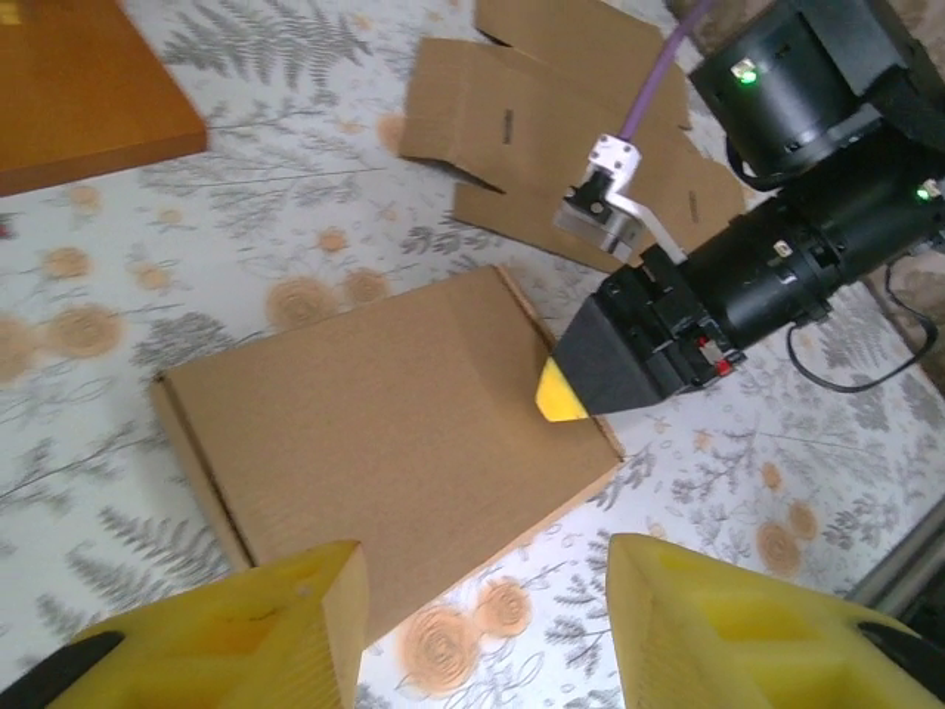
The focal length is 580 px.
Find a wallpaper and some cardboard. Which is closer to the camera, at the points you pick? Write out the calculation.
Wallpaper: at (149, 269), depth ≈ 30.2 cm
Cardboard: at (386, 427), depth ≈ 26.8 cm
Compare the depths: 26.8 < 30.2
Answer: cardboard
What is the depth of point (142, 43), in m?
0.342
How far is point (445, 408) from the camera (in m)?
0.286
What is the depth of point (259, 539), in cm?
22.6
